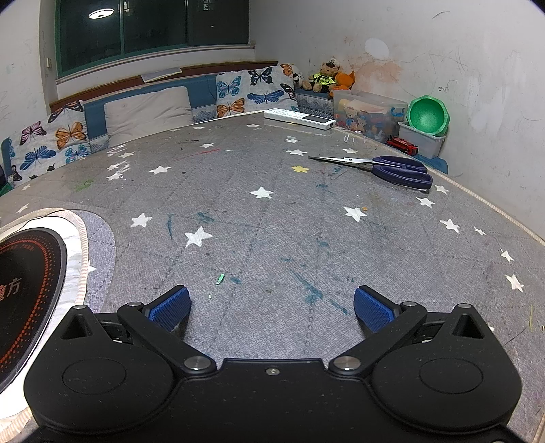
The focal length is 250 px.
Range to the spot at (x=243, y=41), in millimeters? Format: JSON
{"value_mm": 2200}
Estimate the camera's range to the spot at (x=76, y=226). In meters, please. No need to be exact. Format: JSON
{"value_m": 0.21}
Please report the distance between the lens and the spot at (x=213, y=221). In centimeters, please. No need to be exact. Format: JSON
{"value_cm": 22}
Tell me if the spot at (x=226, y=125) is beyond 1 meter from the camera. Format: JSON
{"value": false}
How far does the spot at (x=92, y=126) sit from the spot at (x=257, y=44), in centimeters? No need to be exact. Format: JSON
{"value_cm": 184}
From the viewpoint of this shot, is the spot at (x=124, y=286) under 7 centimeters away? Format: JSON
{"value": false}
